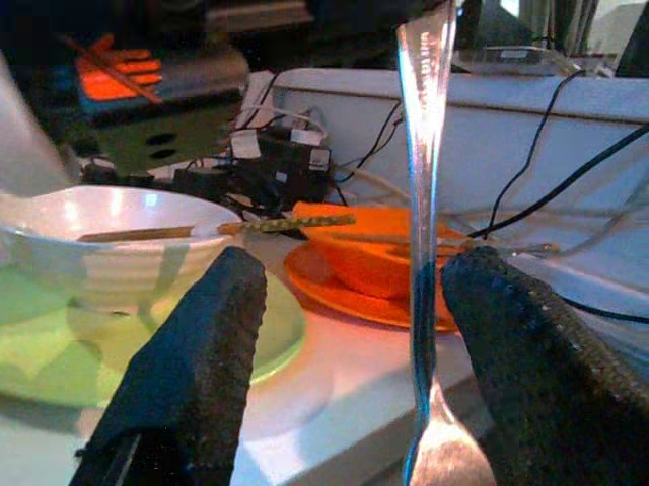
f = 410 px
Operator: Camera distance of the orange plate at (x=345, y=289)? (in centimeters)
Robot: Roughly 37.7 cm.
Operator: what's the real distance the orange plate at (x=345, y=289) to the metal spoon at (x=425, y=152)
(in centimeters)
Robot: Roughly 28.4 cm.
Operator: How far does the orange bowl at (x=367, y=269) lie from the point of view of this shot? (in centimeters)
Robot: Roughly 33.8 cm.
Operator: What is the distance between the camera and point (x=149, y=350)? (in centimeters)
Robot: Roughly 6.4 cm.
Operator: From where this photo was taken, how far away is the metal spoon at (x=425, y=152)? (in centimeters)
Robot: Roughly 10.1 cm.
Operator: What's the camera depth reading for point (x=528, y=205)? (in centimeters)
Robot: Roughly 45.8 cm.
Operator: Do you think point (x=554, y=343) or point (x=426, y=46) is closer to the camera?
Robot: Point (x=554, y=343).
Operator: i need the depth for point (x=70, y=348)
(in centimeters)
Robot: Roughly 23.6 cm.
